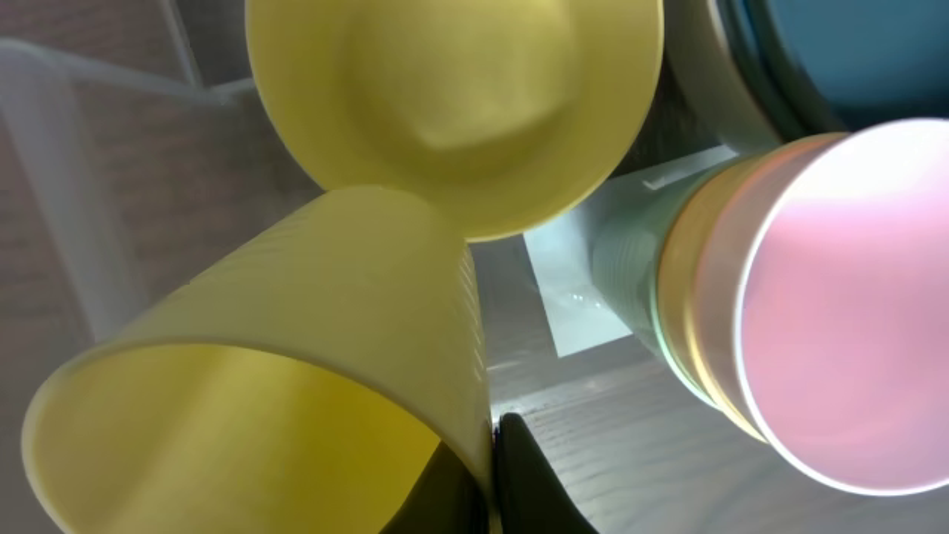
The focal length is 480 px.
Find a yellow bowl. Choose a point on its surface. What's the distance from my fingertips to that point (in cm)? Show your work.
Where the fingertips would meet: at (473, 438), depth ≈ 9.5 cm
Yellow bowl: at (452, 104), depth ≈ 18.7 cm
Ahead = object depth - fingertip depth = 18.7 - 9.5 = 9.2 cm
Right of the fingertips ≈ -0.9 cm
Down from the fingertips ≈ -9.7 cm
Straight-line distance = √(ahead² + right² + down²) = √(9.2² + (-0.9)² + (-9.7)²) = 13.4 cm
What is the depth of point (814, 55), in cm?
19.0
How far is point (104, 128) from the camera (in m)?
0.197
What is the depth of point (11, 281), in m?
0.201
